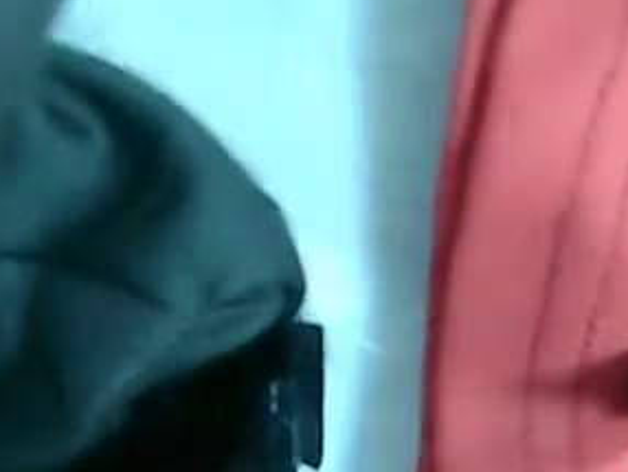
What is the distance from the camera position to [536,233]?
9.8 centimetres

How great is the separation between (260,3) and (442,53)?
0.056 feet

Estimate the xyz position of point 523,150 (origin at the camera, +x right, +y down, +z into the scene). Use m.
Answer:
(0.020, -0.008, 0.092)

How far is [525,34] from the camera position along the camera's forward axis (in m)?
0.086

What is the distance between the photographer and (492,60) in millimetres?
88

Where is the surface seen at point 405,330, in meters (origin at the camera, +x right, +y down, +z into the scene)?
(0.010, 0.011, 0.110)

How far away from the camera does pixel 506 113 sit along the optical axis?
90mm

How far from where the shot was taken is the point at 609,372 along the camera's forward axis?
0.112m

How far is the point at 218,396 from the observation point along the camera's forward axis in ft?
0.354

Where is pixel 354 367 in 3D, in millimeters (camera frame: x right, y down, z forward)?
(5, 15, 113)

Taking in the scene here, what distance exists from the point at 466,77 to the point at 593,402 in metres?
0.046

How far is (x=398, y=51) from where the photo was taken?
0.089m

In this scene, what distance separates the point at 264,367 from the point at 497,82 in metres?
0.042

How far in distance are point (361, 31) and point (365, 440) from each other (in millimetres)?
54

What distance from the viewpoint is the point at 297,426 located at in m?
0.114

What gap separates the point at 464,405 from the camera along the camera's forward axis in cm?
11.2
